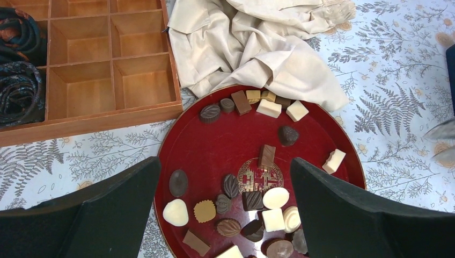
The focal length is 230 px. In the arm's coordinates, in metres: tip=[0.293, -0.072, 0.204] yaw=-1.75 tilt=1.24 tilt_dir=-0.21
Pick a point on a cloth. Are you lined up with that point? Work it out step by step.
Cloth: at (237, 43)
Where the gripper would land, going straight down: (214, 192)
Gap right in the picture ≈ 0.033 m
Gap up in the picture ≈ 0.245 m
Picture right, in the arm's axes = (cos(yaw), sin(yaw)) = (cos(-1.75), sin(-1.75)) = (-0.178, -0.984)
Picture up, in the arm's axes = (-sin(yaw), cos(yaw)) = (0.984, -0.178)
Move = gap right × picture right + gap up × picture up = 0.033 × (-0.178, -0.984) + 0.245 × (0.984, -0.178) = (0.235, -0.076) m
Goal = tip + move = (0.293, -0.072) + (0.235, -0.076) = (0.528, -0.148) m
Length of the move = √(0.235² + (-0.076)²) = 0.247 m
Lined up (within 0.02 m)? 0.247 ≥ 0.02, so no
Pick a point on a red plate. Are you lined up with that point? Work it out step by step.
Red plate: at (212, 150)
Where the gripper would land, going straight down: (214, 192)
Gap right in the picture ≈ -0.004 m
Gap up in the picture ≈ 0.062 m
Picture right, in the arm's axes = (cos(yaw), sin(yaw)) = (cos(-1.75), sin(-1.75)) = (-0.178, -0.984)
Picture up, in the arm's axes = (-sin(yaw), cos(yaw)) = (0.984, -0.178)
Move = gap right × picture right + gap up × picture up = -0.004 × (-0.178, -0.984) + 0.062 × (0.984, -0.178) = (0.062, -0.007) m
Goal = tip + move = (0.293, -0.072) + (0.062, -0.007) = (0.355, -0.079) m
Length of the move = √(0.062² + (-0.007)²) = 0.062 m
Lined up (within 0.02 m)? 0.062 ≥ 0.02, so no
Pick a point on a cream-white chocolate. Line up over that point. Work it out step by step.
Cream-white chocolate: at (298, 111)
Where the gripper would land, going straight down: (214, 192)
Gap right in the picture ≈ 0.129 m
Gap up in the picture ≈ 0.126 m
Picture right, in the arm's axes = (cos(yaw), sin(yaw)) = (cos(-1.75), sin(-1.75)) = (-0.178, -0.984)
Picture up, in the arm's axes = (-sin(yaw), cos(yaw)) = (0.984, -0.178)
Move = gap right × picture right + gap up × picture up = 0.129 × (-0.178, -0.984) + 0.126 × (0.984, -0.178) = (0.101, -0.149) m
Goal = tip + move = (0.293, -0.072) + (0.101, -0.149) = (0.394, -0.221) m
Length of the move = √(0.101² + (-0.149)²) = 0.180 m
Lined up before moving (within 0.02 m)? 0.180 ≥ 0.02, so no
